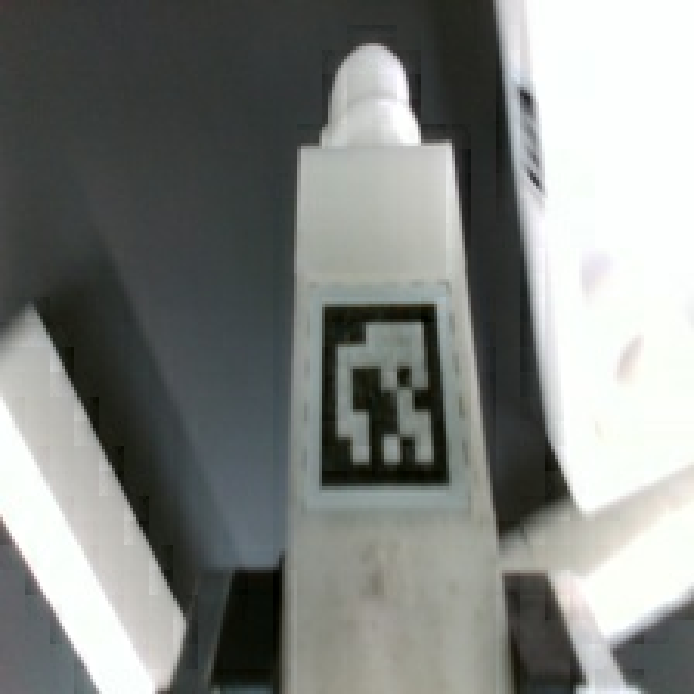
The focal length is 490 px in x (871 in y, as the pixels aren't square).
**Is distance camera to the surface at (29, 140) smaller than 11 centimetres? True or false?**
false

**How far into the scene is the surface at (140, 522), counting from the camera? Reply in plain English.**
Relative to the camera, the surface at (140, 522) sits at a depth of 21.8 centimetres.

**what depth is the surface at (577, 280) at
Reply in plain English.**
Along the camera's viewing axis, the surface at (577, 280) is 16.8 centimetres out.

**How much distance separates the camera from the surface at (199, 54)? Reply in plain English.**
From where the picture was taken, the surface at (199, 54) is about 17.2 centimetres away.

